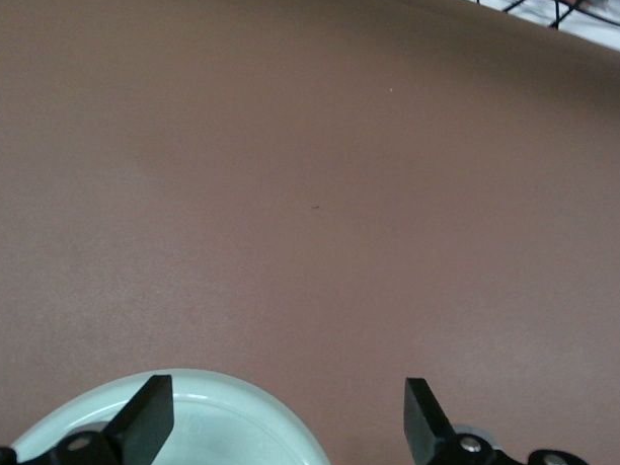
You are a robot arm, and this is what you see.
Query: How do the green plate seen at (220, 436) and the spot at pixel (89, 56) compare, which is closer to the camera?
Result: Pretty sure it's the green plate seen at (220, 436).
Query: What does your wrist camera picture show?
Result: It shows a plain brownish surface with part of a pale green, round dish at the bottom and two black gripper fingers at the lower edge.
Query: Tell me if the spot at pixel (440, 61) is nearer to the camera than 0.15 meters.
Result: No.
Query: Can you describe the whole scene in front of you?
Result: Most of the view is a smooth, brownish-pink surface with a couple of tiny specks on it. A pale, glossy round dish is partly visible at the lower left, behind one of my black gripper fingers, with the other finger at the lower right. In the top right corner, past the edge of the surface, there are some thin dark bars or wires against a light background.
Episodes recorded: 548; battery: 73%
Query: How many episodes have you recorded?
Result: I have recorded 548 episodes.
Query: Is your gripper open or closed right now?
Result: Open
